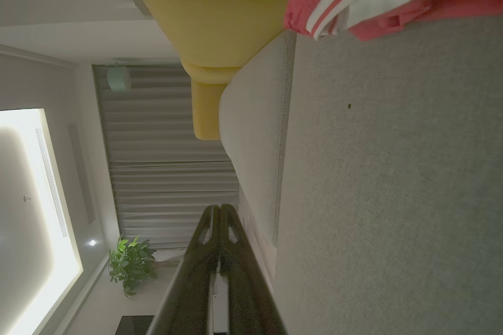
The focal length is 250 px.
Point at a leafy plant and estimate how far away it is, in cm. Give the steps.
Position in the image: (131, 259)
Edges: (131, 242), (133, 295)
Span in the image = √((133 - 131)² + (295 - 242)²) = 53 px
True span ≈ 71.9 cm
Depth = focal length × true span / span in the image = 250 × 71.9 / 53 = 339.2 cm
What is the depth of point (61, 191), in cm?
300.1
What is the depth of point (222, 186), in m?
3.938
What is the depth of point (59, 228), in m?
3.066
